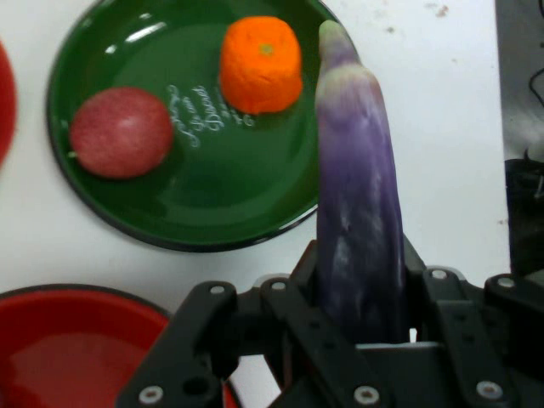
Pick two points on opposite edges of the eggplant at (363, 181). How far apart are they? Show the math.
Physical span ≈ 2.4 cm
Edge pixels: (320, 184), (395, 180)
Span in the image = sqrt((395 - 320)^2 + (184 - 180)^2) = 75 px
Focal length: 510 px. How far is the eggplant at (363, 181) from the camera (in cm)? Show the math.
Depth = focal length * physical span / span in the image = 510 * 2.4 / 75 = 16.3 cm
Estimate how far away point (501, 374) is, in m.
0.10
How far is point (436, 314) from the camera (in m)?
0.12
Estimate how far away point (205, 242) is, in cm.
32.7
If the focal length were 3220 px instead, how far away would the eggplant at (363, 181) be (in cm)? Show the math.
Depth = focal length * physical span / span in the image = 3220 * 2.4 / 75 = 103.0 cm
